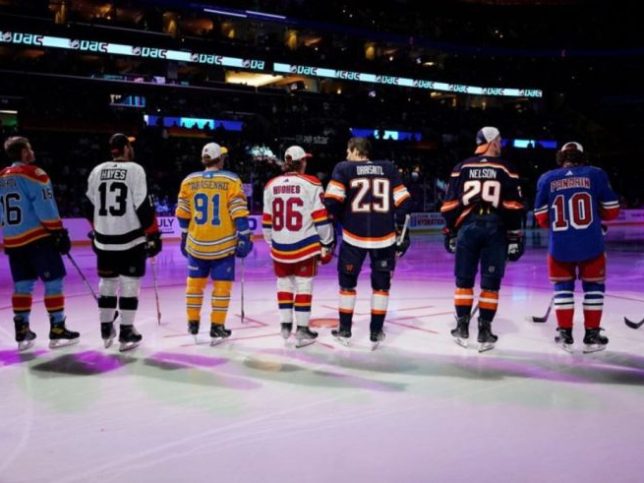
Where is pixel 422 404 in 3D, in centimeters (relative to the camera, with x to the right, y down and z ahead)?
(63, 102, 394)

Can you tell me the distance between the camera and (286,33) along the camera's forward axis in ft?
130

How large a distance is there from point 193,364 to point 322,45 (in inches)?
1514

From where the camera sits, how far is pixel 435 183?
24.7 metres

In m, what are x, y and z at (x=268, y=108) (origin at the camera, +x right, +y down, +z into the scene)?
(-2.72, -6.79, 32.31)

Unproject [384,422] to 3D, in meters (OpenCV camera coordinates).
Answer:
(0.36, 1.04, 3.63)

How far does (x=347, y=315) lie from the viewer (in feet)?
18.4

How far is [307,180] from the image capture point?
5554 mm

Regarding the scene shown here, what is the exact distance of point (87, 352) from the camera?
17.6 ft

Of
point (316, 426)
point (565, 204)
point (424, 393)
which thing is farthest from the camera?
point (565, 204)

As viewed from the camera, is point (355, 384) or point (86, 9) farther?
point (86, 9)

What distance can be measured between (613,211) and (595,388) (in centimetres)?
166

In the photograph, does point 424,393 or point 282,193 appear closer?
point 424,393

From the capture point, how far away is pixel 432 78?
134 feet

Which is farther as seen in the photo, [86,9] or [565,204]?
[86,9]

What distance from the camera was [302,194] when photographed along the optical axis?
217 inches

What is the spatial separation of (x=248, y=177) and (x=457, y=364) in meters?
19.9

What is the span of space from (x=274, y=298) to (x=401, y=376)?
390cm

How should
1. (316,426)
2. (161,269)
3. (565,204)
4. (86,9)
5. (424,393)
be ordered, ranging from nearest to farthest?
(316,426), (424,393), (565,204), (161,269), (86,9)

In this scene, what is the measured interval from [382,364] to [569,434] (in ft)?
5.86

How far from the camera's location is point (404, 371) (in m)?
4.76

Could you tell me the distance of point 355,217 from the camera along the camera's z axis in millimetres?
5497

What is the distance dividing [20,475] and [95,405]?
1.04m
